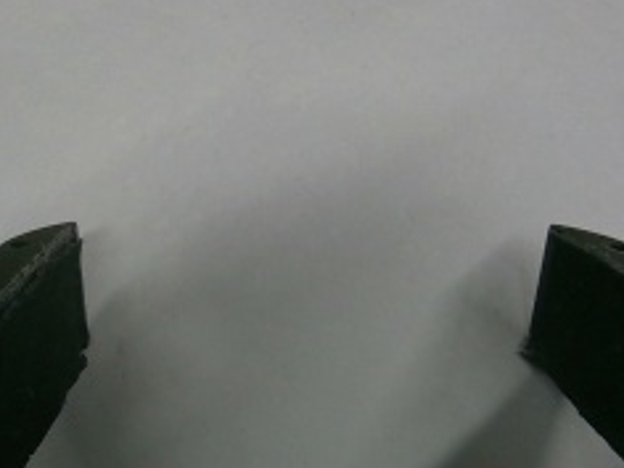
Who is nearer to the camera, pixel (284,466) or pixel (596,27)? The nearer one is pixel (284,466).
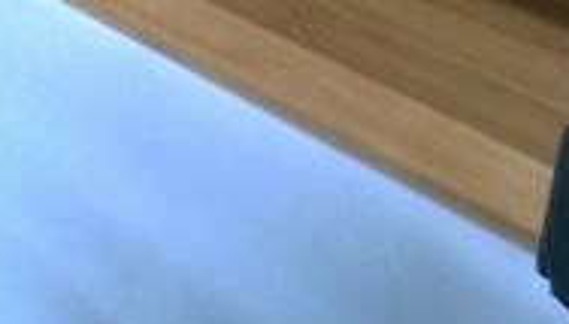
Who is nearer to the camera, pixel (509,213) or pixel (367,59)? The nearer one is pixel (509,213).
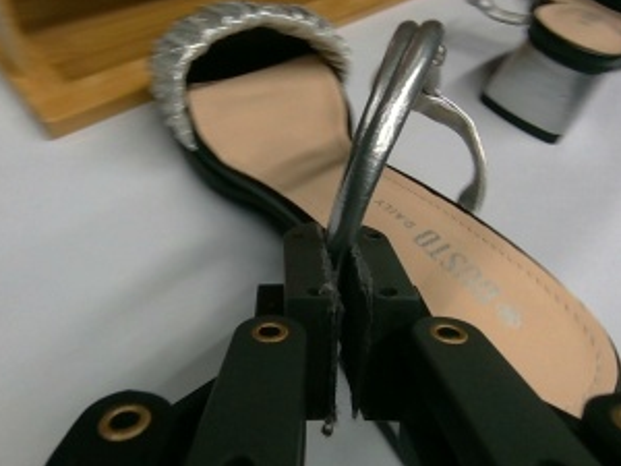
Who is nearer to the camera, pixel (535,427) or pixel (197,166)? The nearer one is pixel (535,427).
